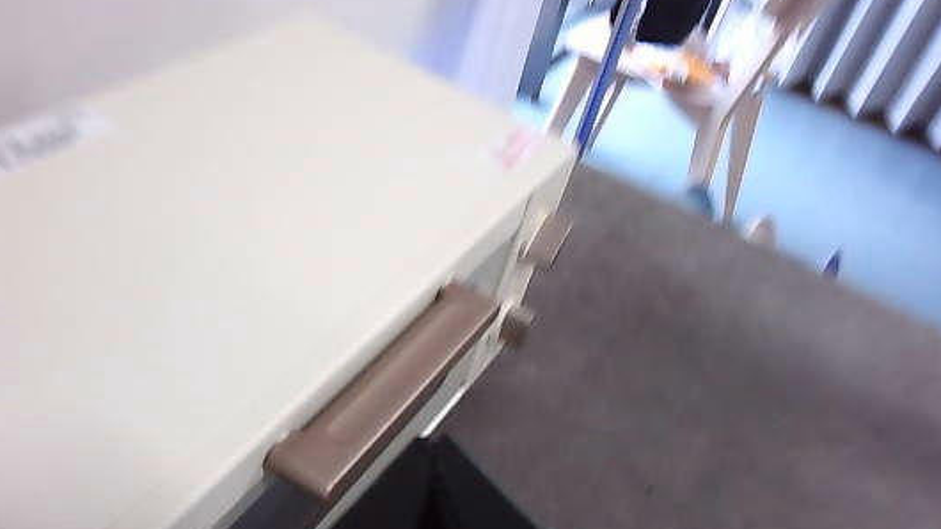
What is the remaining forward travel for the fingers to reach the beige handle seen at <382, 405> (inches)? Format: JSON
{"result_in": 6.8}

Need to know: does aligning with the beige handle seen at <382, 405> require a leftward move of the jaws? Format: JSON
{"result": true}

